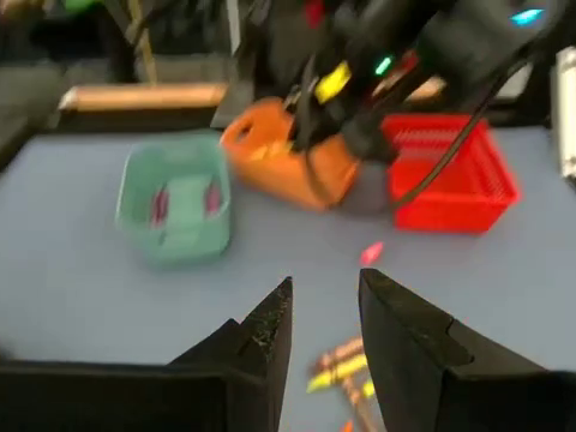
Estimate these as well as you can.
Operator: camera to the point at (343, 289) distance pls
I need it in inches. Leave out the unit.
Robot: 13.8
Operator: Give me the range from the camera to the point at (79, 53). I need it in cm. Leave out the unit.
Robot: 204.6
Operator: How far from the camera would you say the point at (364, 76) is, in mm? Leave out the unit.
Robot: 337
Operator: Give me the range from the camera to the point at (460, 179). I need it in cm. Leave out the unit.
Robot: 46.3
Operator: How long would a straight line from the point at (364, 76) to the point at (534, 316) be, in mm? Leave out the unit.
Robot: 248
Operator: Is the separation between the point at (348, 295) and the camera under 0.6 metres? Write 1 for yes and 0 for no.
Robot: 1
